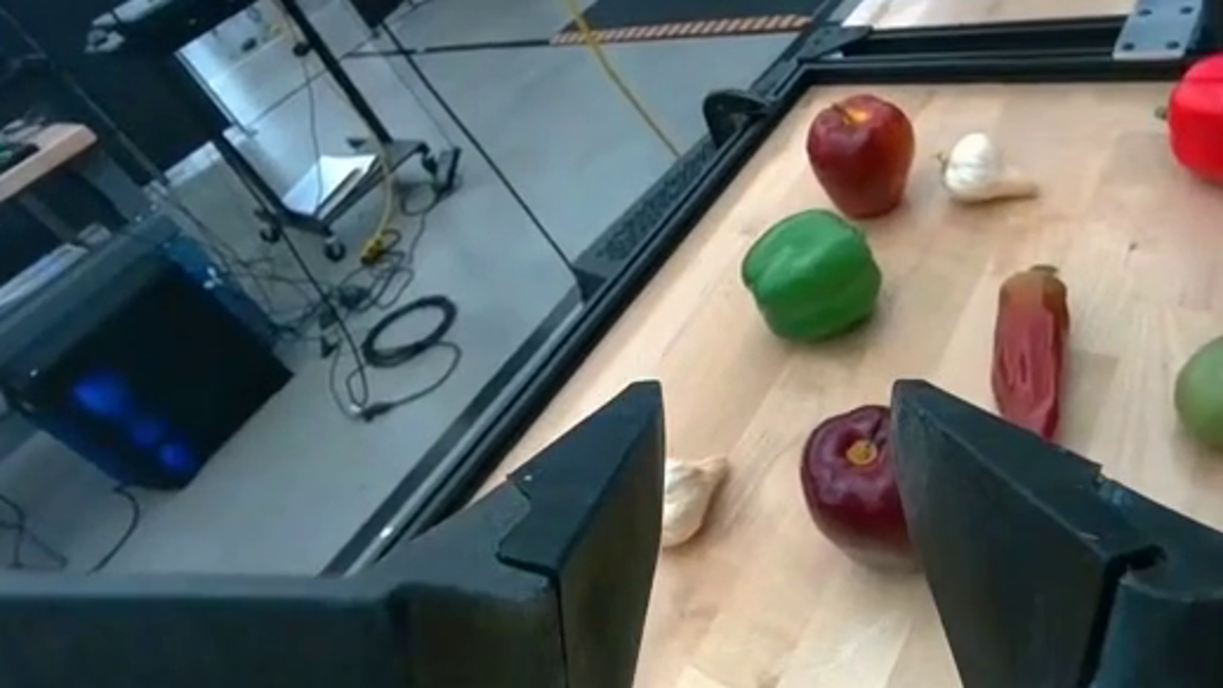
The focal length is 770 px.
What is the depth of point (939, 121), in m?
0.656
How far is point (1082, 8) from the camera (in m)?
0.722
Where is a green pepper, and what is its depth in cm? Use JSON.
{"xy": [811, 276], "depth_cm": 47.9}
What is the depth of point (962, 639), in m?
0.085
